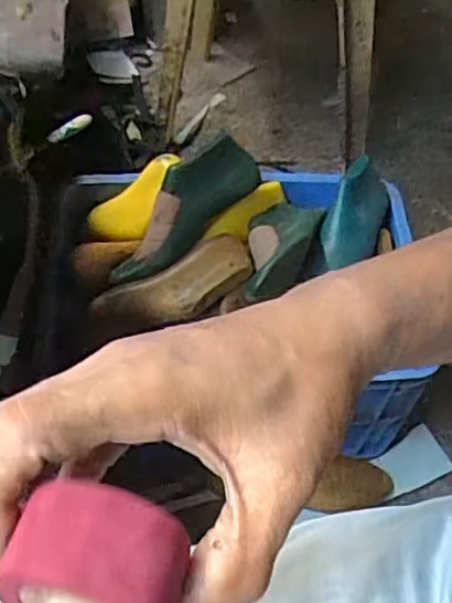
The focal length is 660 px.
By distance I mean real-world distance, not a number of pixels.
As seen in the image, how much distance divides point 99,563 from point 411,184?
4.753 feet

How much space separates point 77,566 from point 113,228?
0.862 m

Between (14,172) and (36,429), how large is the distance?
771mm

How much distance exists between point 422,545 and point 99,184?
2.585 feet

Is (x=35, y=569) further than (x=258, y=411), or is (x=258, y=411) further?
(x=258, y=411)

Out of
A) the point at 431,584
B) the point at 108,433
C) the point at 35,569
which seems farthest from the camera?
the point at 431,584

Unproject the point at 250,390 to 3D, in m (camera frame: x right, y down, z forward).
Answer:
(0.008, 0.029, 0.214)

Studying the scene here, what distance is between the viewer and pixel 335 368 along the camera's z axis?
0.233 metres

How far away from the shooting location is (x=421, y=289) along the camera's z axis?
26.8cm

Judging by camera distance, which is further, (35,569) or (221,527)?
(221,527)

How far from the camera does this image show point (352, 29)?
4.191 feet

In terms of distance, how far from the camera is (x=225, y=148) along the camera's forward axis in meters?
0.980

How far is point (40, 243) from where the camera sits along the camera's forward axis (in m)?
0.966

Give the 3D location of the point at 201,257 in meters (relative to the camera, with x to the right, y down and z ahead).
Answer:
(-0.033, -0.056, 0.890)

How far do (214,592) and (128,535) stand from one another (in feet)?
0.127

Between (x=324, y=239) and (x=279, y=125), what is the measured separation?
721 mm

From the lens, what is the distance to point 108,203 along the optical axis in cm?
100.5

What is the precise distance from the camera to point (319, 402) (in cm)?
22.5

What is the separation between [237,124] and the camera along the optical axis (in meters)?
1.568

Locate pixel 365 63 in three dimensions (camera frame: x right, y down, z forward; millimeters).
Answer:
(270, -457, 1345)

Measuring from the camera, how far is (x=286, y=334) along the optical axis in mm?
238

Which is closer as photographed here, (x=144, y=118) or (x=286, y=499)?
(x=286, y=499)

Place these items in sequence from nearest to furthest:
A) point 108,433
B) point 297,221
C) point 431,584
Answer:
point 108,433, point 431,584, point 297,221
